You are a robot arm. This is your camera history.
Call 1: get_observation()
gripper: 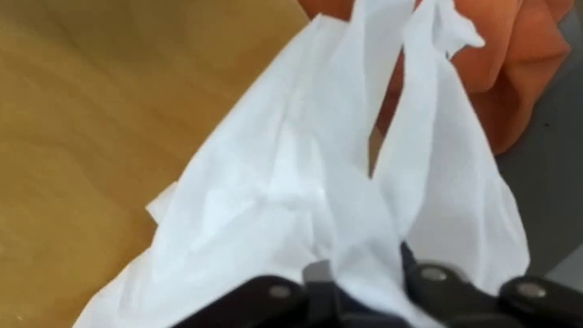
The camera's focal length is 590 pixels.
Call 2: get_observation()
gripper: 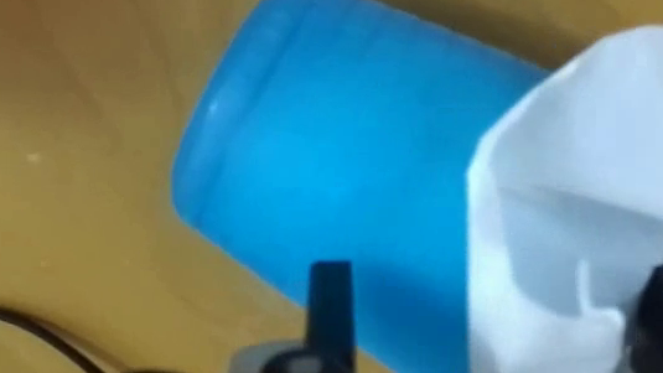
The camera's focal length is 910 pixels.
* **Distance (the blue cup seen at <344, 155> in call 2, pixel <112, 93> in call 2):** 8.0cm
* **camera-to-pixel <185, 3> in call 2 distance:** 21.3cm
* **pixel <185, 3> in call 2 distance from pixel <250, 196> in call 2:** 5.9cm
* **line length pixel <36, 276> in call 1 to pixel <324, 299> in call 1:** 14.5cm
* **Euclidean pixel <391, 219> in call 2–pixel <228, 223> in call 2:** 3.6cm
